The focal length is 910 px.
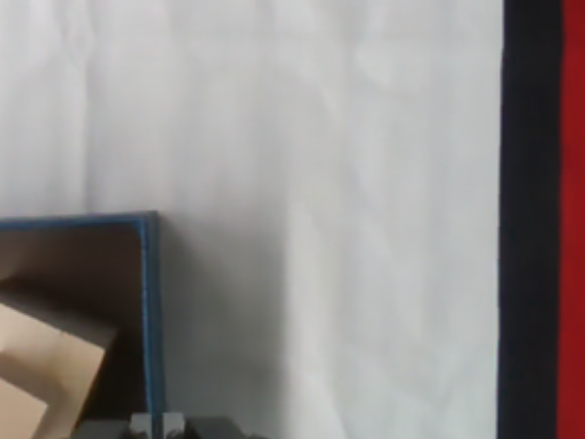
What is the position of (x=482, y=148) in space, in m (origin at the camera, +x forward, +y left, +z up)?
(0.432, -0.086, 0.033)

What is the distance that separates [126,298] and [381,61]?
0.161m

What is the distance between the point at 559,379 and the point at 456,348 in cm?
4.8

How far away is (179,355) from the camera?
425mm

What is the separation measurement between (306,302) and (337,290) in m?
0.015

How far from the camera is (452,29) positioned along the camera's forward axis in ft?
1.409

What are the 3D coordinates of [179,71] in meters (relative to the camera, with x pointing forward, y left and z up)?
(0.420, 0.052, 0.069)

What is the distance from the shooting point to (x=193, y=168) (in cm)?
42.3

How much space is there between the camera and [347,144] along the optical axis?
0.428m

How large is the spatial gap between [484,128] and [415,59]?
0.044 m

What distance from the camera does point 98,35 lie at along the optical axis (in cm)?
41.7

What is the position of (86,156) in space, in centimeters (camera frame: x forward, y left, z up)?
(41.8, 9.6, 2.9)

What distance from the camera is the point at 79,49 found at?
41.6 cm

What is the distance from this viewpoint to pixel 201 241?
424 millimetres

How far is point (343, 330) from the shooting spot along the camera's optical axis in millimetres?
431

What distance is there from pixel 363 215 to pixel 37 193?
0.152 meters

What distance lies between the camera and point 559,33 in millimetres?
433

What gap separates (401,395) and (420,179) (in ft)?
0.327
